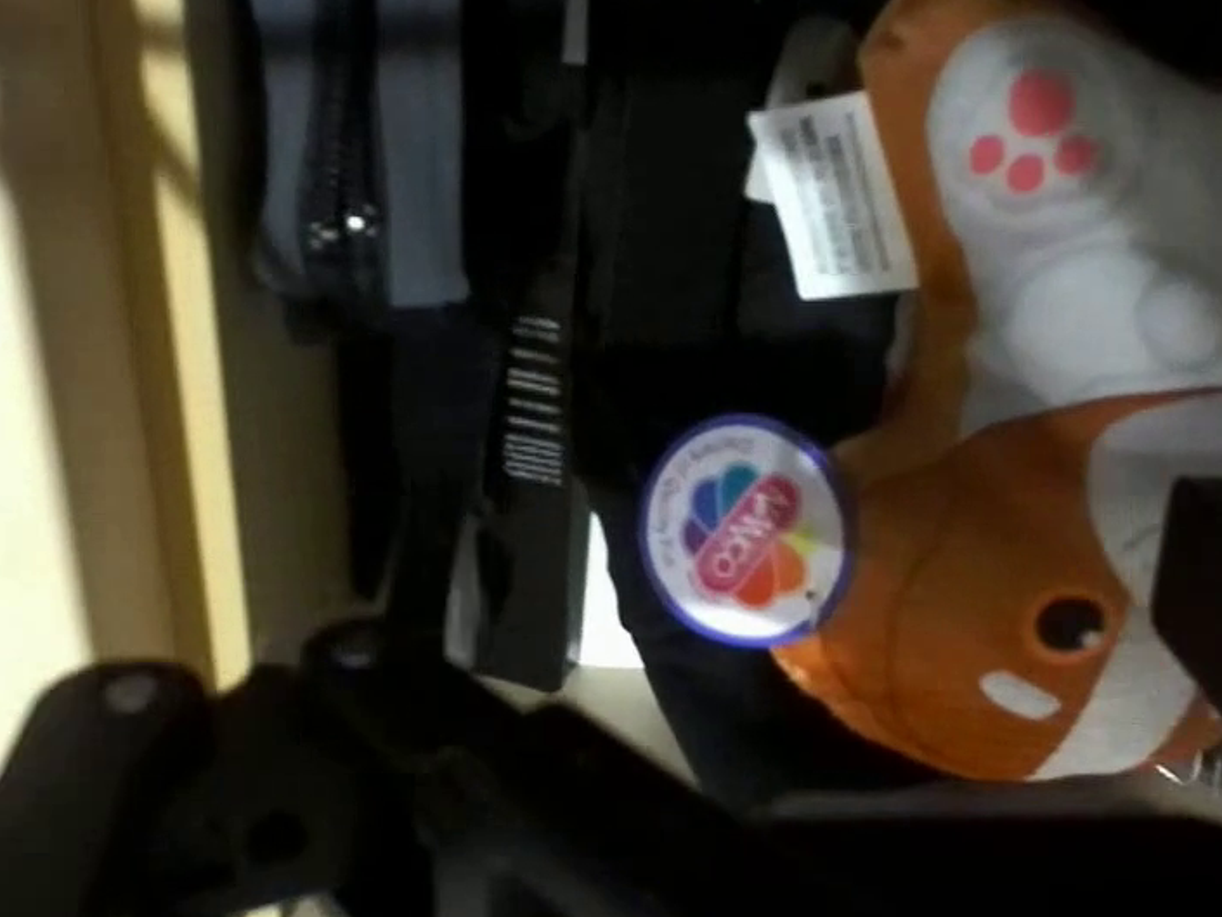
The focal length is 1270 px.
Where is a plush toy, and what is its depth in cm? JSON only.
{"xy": [1167, 222], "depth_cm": 17.7}
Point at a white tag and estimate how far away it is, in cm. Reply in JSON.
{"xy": [820, 153], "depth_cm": 20.4}
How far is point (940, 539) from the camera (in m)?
0.189
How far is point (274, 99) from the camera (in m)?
0.179
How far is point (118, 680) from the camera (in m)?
0.107
